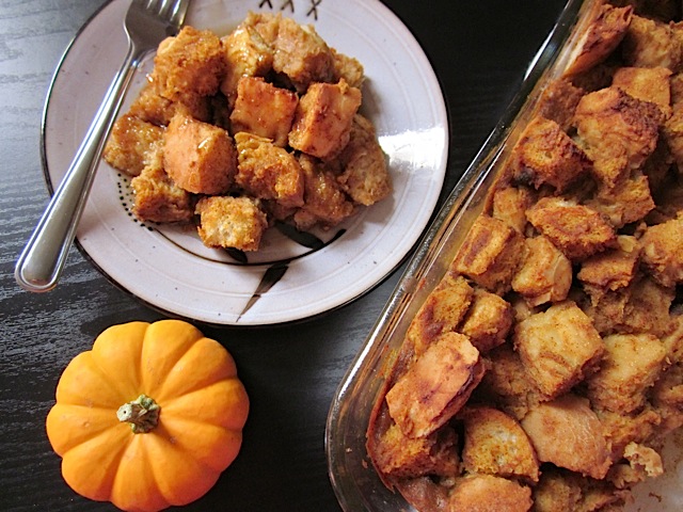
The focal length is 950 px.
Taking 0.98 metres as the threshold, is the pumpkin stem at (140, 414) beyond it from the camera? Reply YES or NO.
NO
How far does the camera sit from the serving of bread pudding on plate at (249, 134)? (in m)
Maybe 0.450 metres.
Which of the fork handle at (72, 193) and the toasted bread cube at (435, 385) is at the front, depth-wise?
the toasted bread cube
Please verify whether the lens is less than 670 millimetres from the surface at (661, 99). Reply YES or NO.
YES
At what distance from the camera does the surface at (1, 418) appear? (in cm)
46.8 centimetres or so.
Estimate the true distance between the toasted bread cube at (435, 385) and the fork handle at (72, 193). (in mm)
Just about 198 millimetres.
